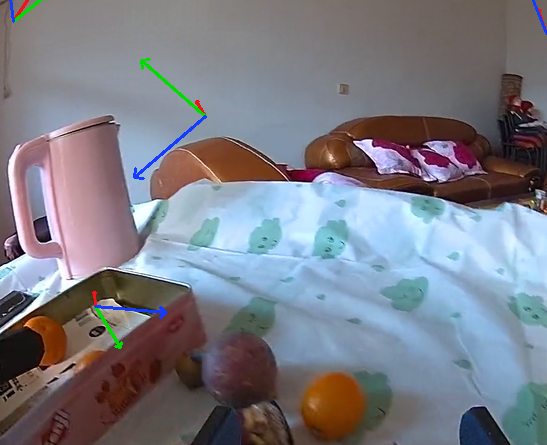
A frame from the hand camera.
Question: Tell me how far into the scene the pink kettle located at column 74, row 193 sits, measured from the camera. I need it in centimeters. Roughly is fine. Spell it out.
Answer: forty-seven centimetres

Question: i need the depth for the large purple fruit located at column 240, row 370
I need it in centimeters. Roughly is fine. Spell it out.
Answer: twenty centimetres

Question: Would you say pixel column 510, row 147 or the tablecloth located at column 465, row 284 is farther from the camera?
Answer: pixel column 510, row 147

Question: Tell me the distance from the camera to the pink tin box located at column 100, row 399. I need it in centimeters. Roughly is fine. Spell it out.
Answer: twenty-one centimetres

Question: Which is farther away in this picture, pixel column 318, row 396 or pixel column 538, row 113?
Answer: pixel column 538, row 113

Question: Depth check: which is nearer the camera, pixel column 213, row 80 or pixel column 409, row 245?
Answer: pixel column 409, row 245

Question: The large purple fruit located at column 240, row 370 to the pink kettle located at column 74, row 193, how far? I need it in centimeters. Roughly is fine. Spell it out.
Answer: forty centimetres

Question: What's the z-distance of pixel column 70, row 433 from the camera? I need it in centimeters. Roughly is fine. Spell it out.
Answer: eighteen centimetres

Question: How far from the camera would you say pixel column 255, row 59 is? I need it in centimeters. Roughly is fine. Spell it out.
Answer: two hundred fifty-nine centimetres

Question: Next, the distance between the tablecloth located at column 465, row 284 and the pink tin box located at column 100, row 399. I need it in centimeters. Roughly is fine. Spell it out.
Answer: thirty-three centimetres

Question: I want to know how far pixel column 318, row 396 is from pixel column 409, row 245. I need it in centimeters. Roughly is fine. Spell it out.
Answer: twenty-seven centimetres

